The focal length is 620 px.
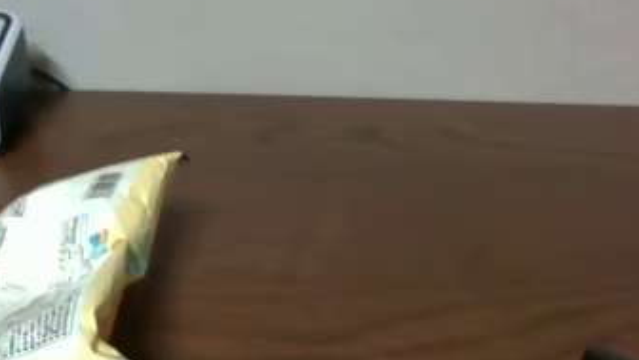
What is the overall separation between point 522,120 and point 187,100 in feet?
1.032

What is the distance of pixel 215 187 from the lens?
45.8 cm

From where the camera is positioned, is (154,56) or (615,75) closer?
(154,56)

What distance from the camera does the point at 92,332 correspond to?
0.247 metres

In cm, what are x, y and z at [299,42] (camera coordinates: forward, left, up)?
(58.5, 2.0, 12.9)

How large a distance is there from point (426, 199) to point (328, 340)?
0.166 meters

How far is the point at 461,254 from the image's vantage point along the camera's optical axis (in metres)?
0.411

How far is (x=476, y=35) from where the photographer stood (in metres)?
0.595

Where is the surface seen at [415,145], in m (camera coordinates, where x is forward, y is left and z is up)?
(0.540, -0.080, 0.029)

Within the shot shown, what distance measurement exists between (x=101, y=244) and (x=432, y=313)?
188 millimetres

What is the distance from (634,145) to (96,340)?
1.628 ft

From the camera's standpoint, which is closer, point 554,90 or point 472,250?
point 472,250

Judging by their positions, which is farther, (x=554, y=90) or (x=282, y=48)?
(x=554, y=90)

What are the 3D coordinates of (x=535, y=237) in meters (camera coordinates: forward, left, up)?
(0.435, -0.144, -0.039)

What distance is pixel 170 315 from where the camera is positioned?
33.8cm

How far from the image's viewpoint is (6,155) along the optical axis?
1.550 feet

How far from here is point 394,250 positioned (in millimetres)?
408

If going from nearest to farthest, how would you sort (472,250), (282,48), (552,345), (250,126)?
(552,345) → (472,250) → (250,126) → (282,48)

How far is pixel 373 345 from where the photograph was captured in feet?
1.096

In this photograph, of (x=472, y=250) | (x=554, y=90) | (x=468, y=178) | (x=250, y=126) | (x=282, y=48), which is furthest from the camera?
(x=554, y=90)

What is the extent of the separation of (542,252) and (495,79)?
0.245 m

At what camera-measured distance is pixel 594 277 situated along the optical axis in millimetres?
403

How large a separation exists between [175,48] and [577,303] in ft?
1.317
